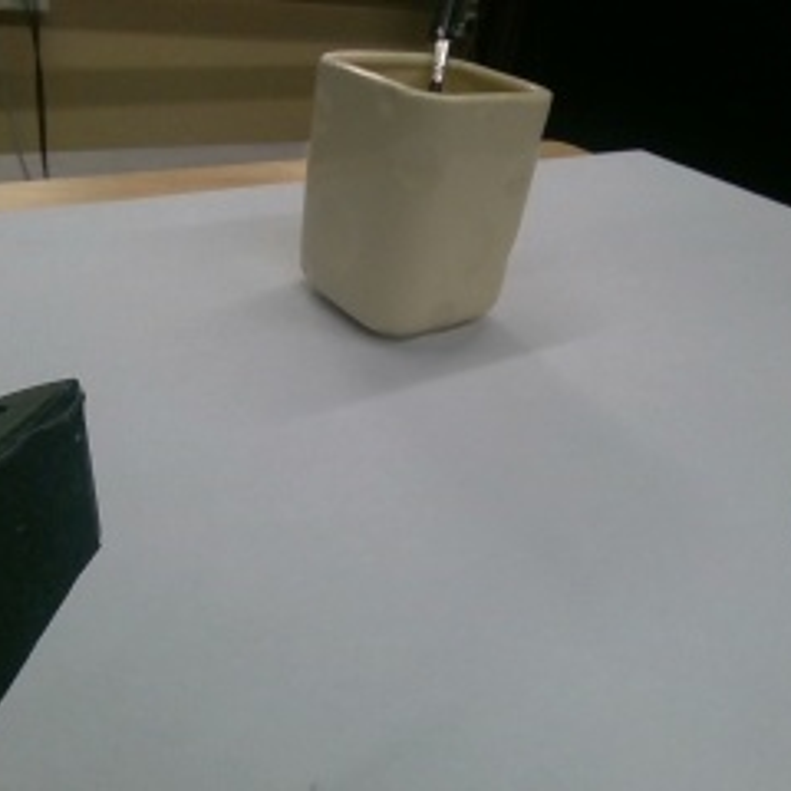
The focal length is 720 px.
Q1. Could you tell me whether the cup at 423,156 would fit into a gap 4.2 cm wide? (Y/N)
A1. N

